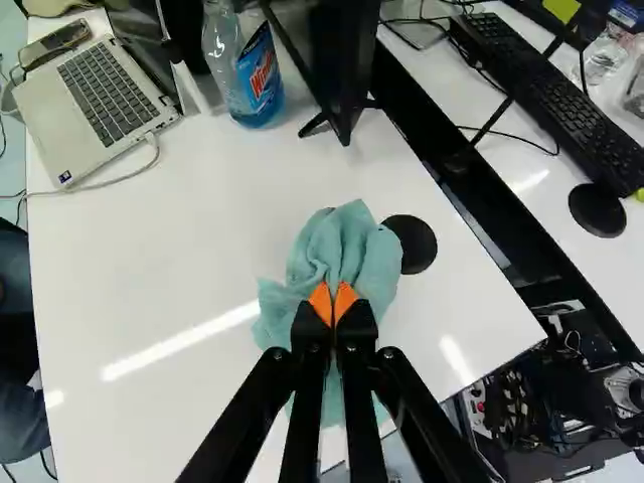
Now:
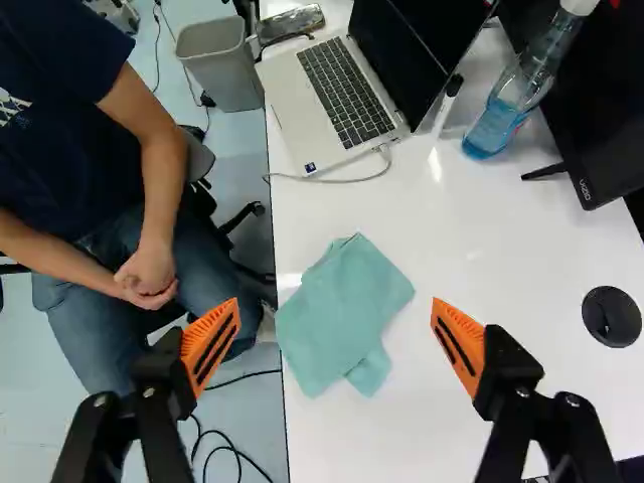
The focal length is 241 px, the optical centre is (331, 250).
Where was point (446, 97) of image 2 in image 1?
[174, 65]
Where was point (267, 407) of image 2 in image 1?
hidden
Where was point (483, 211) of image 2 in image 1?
[264, 176]
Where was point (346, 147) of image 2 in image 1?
[107, 145]
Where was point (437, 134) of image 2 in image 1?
[208, 111]
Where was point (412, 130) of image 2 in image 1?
[179, 112]
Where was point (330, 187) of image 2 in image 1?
[94, 193]
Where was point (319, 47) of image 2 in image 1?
[81, 56]
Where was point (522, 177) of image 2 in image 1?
[299, 135]
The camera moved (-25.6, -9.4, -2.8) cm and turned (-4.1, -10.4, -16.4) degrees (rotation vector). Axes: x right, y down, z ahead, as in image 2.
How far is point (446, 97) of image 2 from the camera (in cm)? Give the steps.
In image 1: (174, 65)
Lens distortion: small
Without the rotation = (174, 65) rotated by (4.1, 10.4, 16.4) degrees = (280, 21)
Parallax in x = 280 - 446 = -166 px
Pixels from centre = 280 - 331 = -51 px
Depth = (focal length * move right - pixels from centre * move ahead) / parallax = (241 * (-25.6) - (-51) * (-2.8)) / (-166) = (-6169.6 - 142.8) / (-166) = -6312.4 / (-166) = 38.0 cm
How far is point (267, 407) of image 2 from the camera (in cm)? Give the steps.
In image 1: hidden, so can't triangulate
Depth by eye: about 106.9 cm
